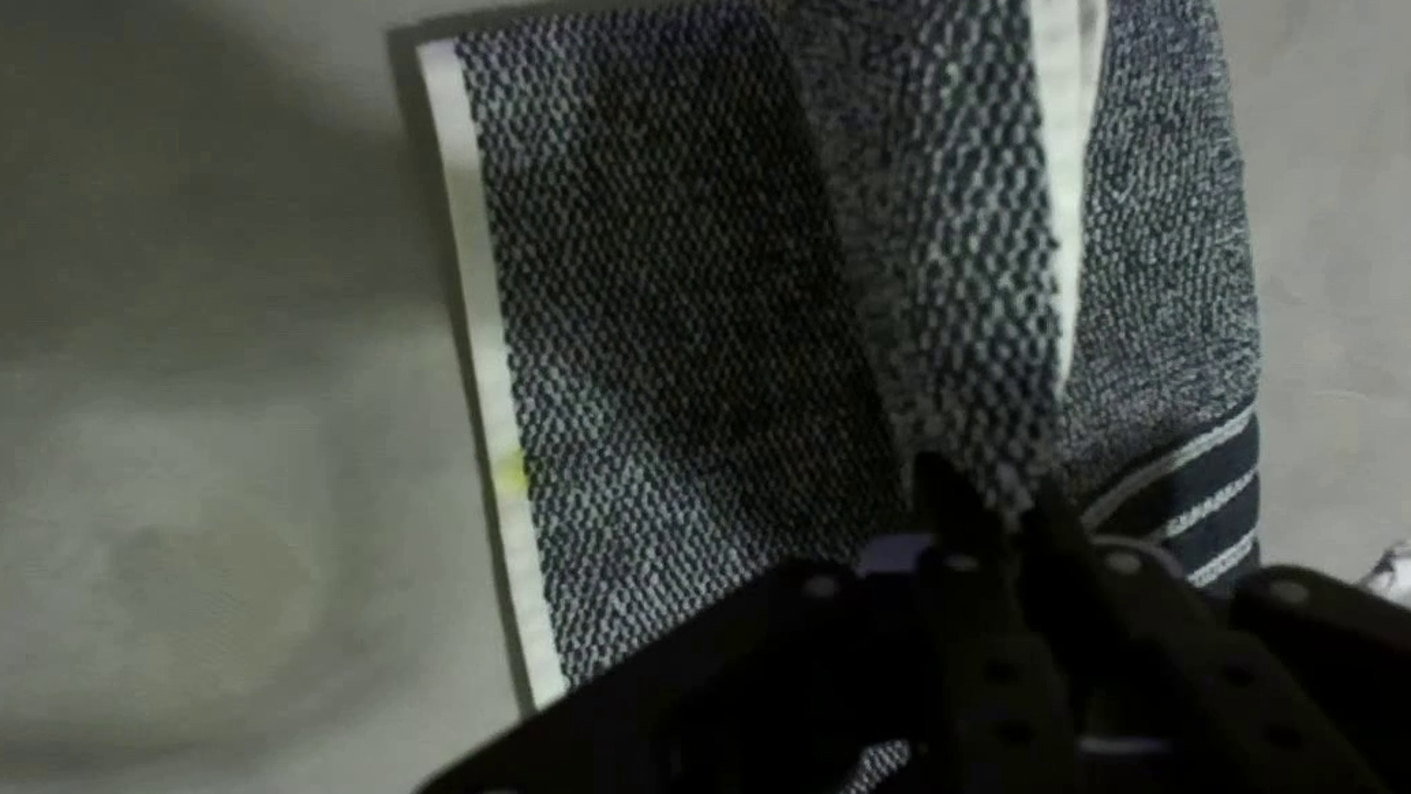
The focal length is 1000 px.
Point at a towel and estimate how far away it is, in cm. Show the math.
Position in the image: (803, 284)
Endpoints: (473, 350), (1244, 212)
Span in the image = √((1244 − 473)² + (350 − 212)²) = 783 px
Physical span ≈ 22.6 cm
Depth = focal length × physical span / span in the image = 1000 × 22.6 / 783 = 28.9 cm
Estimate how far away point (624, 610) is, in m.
0.259
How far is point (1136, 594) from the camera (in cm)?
12.1
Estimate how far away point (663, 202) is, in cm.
24.8
